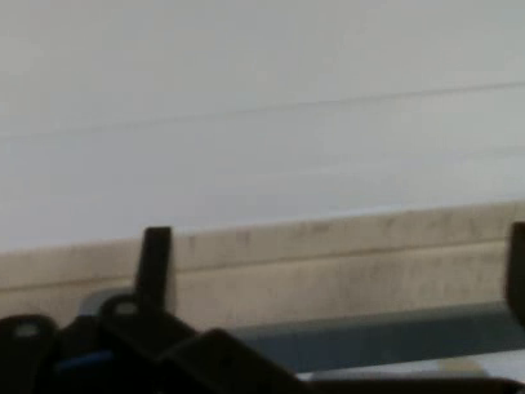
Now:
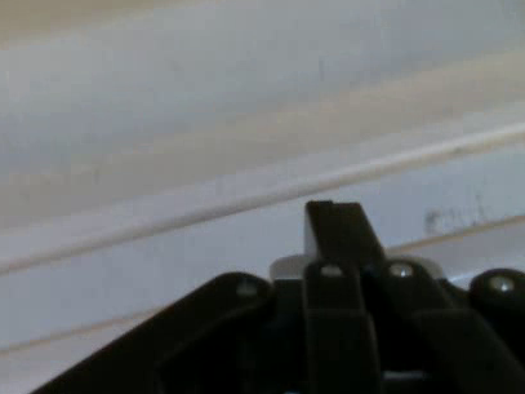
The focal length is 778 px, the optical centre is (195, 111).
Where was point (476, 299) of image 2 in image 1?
on the gripper
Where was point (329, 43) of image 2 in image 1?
out of view
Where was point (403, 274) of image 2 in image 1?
on the gripper
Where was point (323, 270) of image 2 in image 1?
on the gripper
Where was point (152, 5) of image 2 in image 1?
out of view
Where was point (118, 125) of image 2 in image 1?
out of view
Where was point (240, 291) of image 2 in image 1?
on the gripper
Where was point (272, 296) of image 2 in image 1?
on the gripper
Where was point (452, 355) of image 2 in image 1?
on the gripper
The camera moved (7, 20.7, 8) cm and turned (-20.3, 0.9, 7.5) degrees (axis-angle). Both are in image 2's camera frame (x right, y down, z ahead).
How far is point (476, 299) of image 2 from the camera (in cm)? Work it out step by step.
In image 1: it moves with the camera, so can't triangulate
Depth by eye ≈ 13.1 cm
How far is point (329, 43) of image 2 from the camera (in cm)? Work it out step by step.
In image 1: out of view, so can't triangulate
Depth by eye ≈ 36.9 cm
